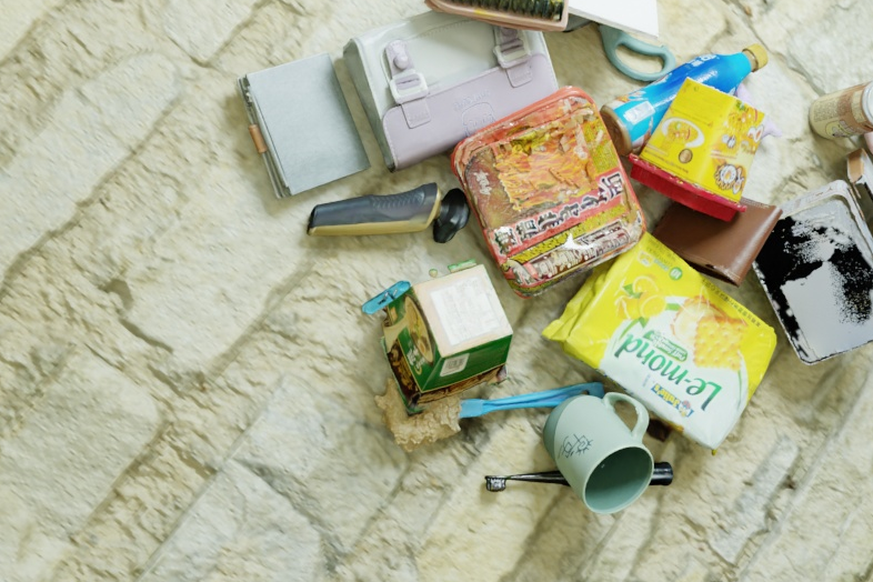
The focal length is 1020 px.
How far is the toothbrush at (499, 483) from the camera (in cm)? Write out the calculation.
Opposite edges: (484, 480), (674, 474)
True size parallel to the image plane: about 20.7 cm
Size in the image = sqrt((674 - 484)^2 + (480 - 474)^2) = 190 px
Depth = focal length * true size / size in the image = 1020 * 20.7 / 190 = 111.1 cm
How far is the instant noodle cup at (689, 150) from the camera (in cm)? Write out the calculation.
Opposite edges: (631, 155), (743, 210)
True size parallel to the image plane: about 13.5 cm
Size in the image = sqrt((743 - 631)^2 + (210 - 155)^2) = 125 px
Depth = focal length * true size / size in the image = 1020 * 13.5 / 125 = 110.2 cm
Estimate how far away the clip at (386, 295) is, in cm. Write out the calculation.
Opposite edges: (363, 312), (410, 283)
True size parallel to the image plane: about 5.8 cm
Size in the image = sqrt((410 - 363)^2 + (312 - 283)^2) = 55 px
Depth = focal length * true size / size in the image = 1020 * 5.8 / 55 = 107.6 cm
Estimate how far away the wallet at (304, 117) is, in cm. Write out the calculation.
Opposite edges: (280, 64), (323, 184)
True size parallel to the image plane: about 13.0 cm
Size in the image = sqrt((323 - 280)^2 + (184 - 64)^2) = 127 px
Depth = focal length * true size / size in the image = 1020 * 13.0 / 127 = 104.4 cm
